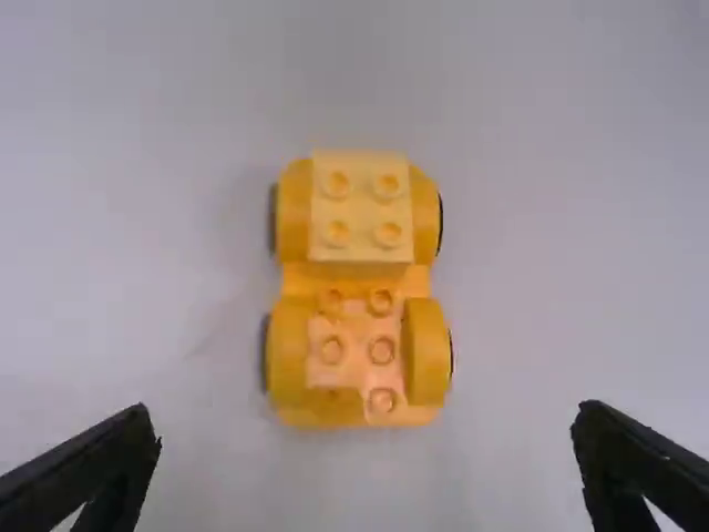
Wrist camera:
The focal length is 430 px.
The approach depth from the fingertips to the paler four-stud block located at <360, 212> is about 69 millimeters.
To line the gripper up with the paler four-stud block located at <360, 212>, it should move 2 millimeters to the left and 26 millimeters up.
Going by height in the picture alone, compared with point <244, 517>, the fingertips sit higher.
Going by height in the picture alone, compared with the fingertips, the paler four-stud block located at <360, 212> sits higher.
